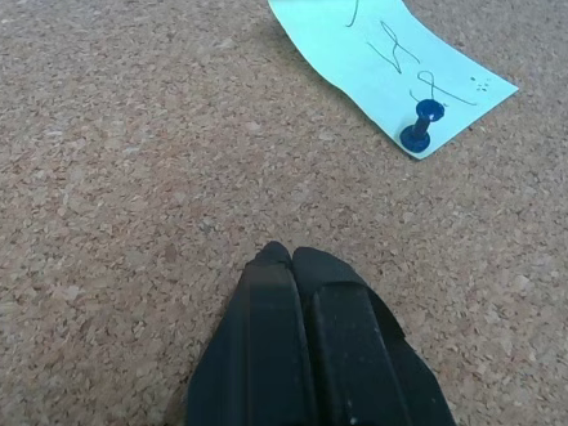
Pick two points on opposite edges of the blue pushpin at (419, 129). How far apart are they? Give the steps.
True span ≈ 1.4 cm
Edges: (408, 150), (436, 101)
Span in the image = √((436 − 408)² + (150 − 101)²) = 56 px
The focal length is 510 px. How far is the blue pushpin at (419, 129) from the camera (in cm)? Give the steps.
Depth = focal length × true span ÷ span in the image = 510 × 1.4 ÷ 56 = 12.8 cm
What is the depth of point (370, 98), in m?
0.141
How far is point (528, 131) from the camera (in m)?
0.141
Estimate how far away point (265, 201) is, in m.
0.117
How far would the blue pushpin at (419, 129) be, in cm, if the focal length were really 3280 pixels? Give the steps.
Depth = focal length × true span ÷ span in the image = 3280 × 1.4 ÷ 56 = 82.0 cm
